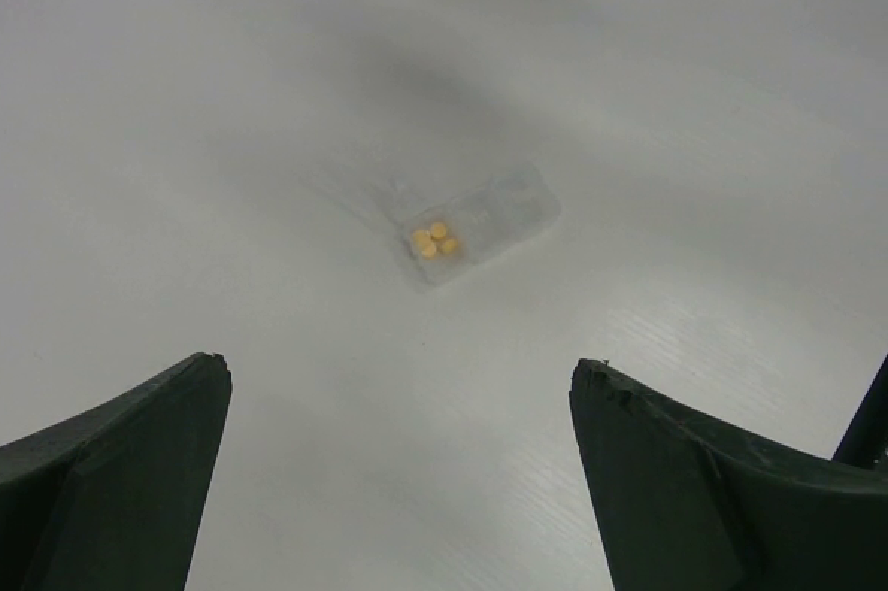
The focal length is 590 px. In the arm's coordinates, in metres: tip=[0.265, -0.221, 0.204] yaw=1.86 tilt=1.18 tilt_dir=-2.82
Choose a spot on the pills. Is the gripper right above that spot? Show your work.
Pills: pixel (438, 233)
Where the gripper would land: (424, 429)
Error right in the picture ≈ 0.010 m
Error up in the picture ≈ 0.116 m
Picture right, in the arm's axes = (cos(yaw), sin(yaw)) = (cos(1.86), sin(1.86)) = (-0.285, 0.958)
Picture up, in the arm's axes = (-sin(yaw), cos(yaw)) = (-0.958, -0.285)
Move = error right × picture right + error up × picture up = 0.010 × (-0.285, 0.958) + 0.116 × (-0.958, -0.285) = (-0.114, -0.023) m
Target = tip + move = (0.265, -0.221) + (-0.114, -0.023) = (0.151, -0.244) m
Distance to move = √((-0.114)² + (-0.023)²) = 0.116 m
Lined up (within 0.02 m)? 0.116 ≥ 0.02, so no
